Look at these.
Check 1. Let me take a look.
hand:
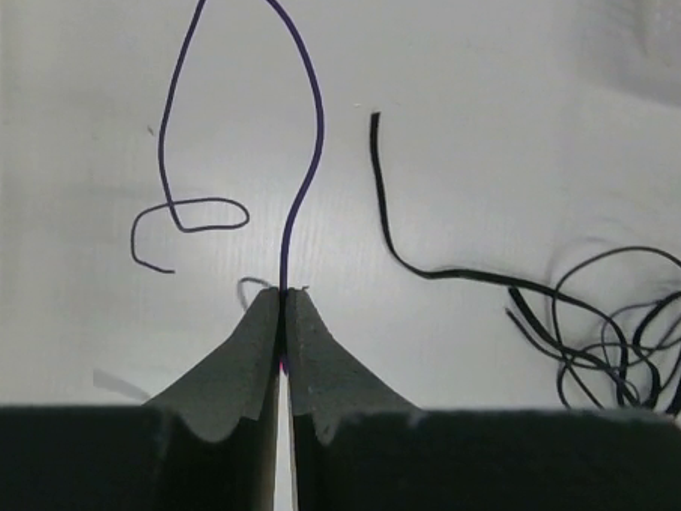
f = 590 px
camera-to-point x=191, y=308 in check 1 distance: 37.0 centimetres
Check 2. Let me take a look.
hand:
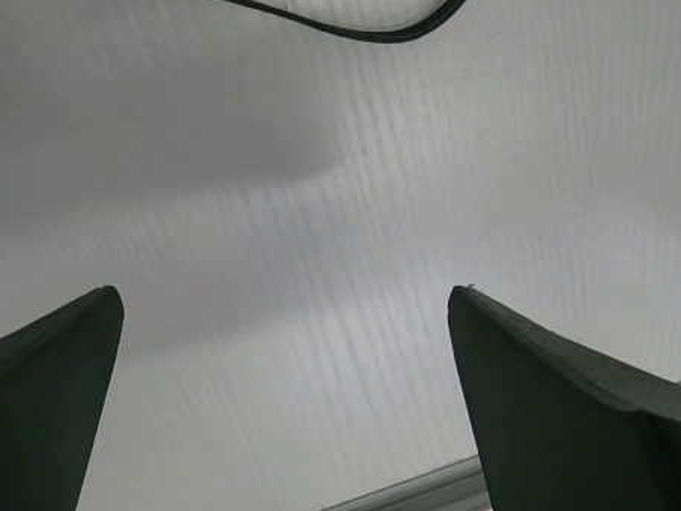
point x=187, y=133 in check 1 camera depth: 35.8 centimetres
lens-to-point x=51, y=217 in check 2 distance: 17.7 centimetres
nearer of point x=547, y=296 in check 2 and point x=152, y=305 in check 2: Point x=152, y=305 in check 2
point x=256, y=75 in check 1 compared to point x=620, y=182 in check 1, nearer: Point x=256, y=75 in check 1
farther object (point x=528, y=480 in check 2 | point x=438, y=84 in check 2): Point x=438, y=84 in check 2
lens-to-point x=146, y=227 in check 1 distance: 35.6 centimetres
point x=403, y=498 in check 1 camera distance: 3.2 centimetres
